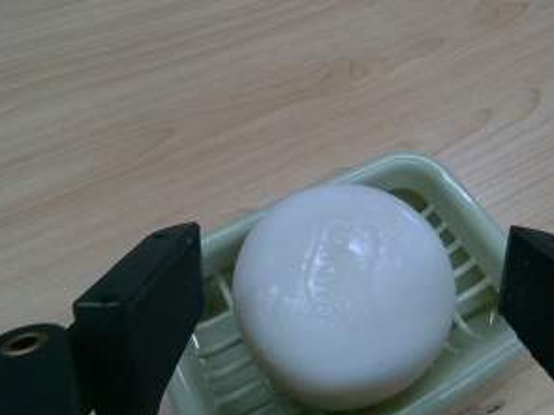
Could you work out how the round white soap bar near (342, 293) must move to reach the pale green soap dish near (235, 412), in terms of the camera's left/right, up/down and forward/back? Left 0.033m / down 0.041m / forward 0.018m.
Do you think the round white soap bar near (342, 293) is narrow enough for the gripper fingers if they open to 0.032m? No.
